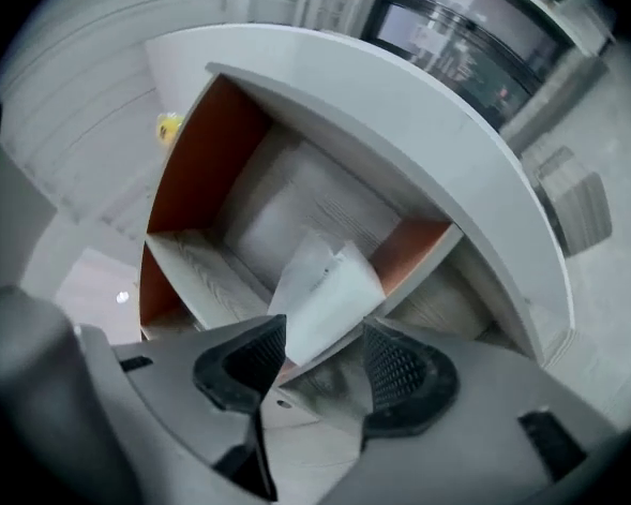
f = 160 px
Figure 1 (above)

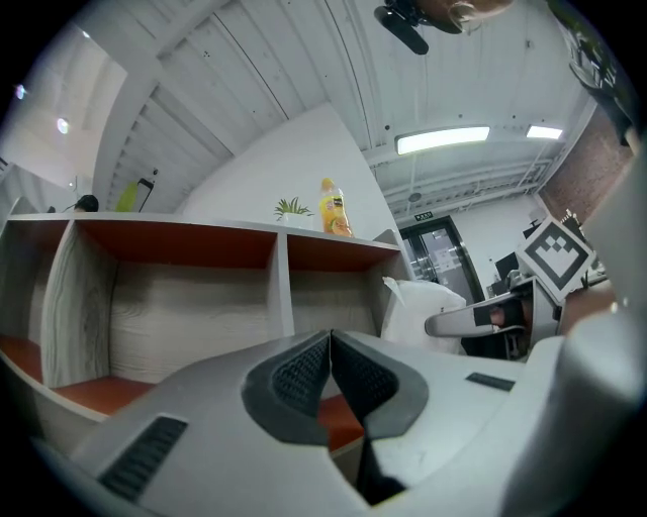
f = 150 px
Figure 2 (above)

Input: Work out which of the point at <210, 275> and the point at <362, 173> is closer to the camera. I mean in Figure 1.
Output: point at <362, 173>
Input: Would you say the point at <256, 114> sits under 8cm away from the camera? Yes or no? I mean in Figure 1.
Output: no
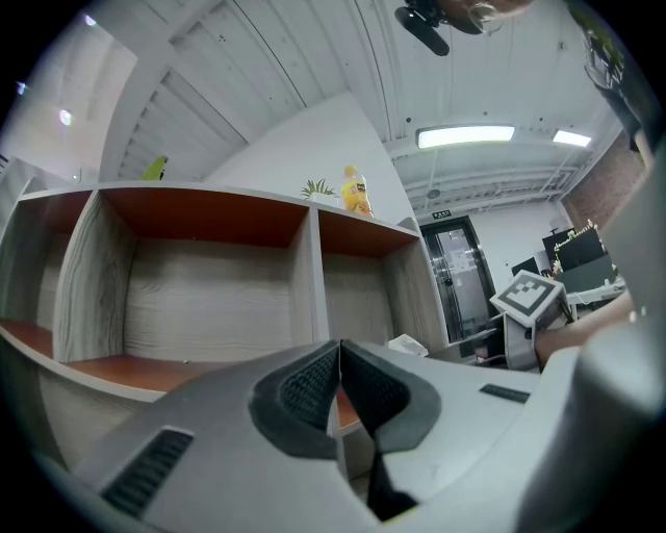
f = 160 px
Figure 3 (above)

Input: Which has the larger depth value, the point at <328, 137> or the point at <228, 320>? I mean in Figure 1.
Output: point at <228, 320>
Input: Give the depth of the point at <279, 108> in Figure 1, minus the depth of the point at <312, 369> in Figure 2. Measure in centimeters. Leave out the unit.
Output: 5.6
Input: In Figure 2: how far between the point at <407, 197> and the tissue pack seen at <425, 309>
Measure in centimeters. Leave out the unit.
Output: 239.5
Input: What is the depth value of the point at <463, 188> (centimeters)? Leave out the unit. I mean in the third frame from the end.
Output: 17.9
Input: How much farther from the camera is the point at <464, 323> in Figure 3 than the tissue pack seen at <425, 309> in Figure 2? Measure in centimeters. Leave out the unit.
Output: 225.2
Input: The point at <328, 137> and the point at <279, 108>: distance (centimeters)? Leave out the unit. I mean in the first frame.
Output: 7.1
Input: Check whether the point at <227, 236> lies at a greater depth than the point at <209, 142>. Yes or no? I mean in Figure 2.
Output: no
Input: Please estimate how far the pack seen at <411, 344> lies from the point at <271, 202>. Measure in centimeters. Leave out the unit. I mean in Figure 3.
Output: 28.1
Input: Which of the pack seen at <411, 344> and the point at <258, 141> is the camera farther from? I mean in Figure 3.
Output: point at <258, 141>
